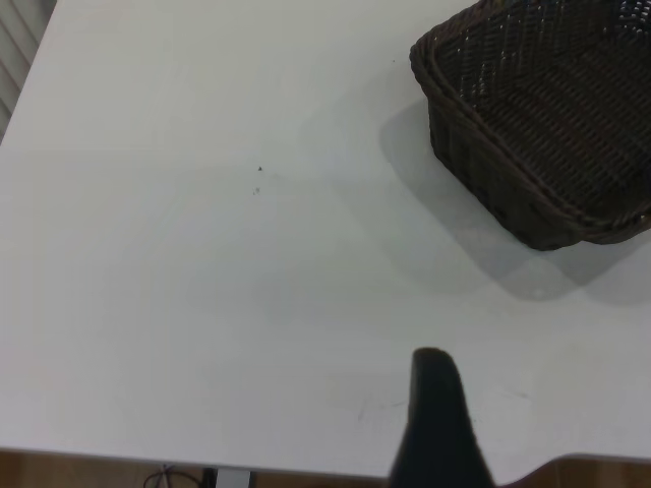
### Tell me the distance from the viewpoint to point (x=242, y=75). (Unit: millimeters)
It's roughly 545 mm from the lens.

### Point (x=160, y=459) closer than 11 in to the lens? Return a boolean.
False

